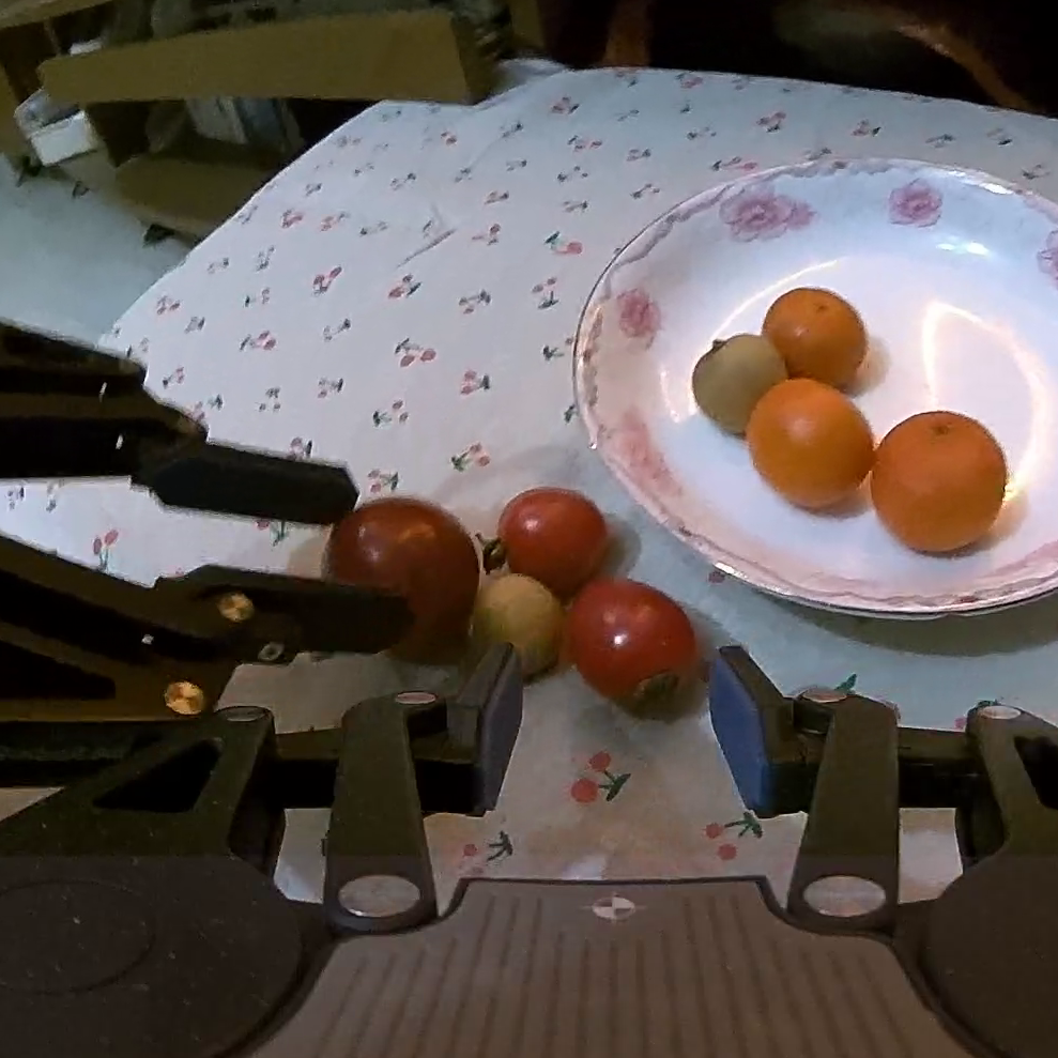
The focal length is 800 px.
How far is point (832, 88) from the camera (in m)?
0.36
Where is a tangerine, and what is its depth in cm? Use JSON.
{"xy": [811, 439], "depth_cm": 19.5}
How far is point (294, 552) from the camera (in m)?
0.24
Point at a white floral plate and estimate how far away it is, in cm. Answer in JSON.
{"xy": [1000, 313], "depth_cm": 23.8}
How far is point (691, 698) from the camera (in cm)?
19.2
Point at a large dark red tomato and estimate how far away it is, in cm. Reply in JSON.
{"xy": [400, 546], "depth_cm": 19.0}
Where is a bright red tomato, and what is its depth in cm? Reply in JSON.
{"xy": [626, 632], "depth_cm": 18.0}
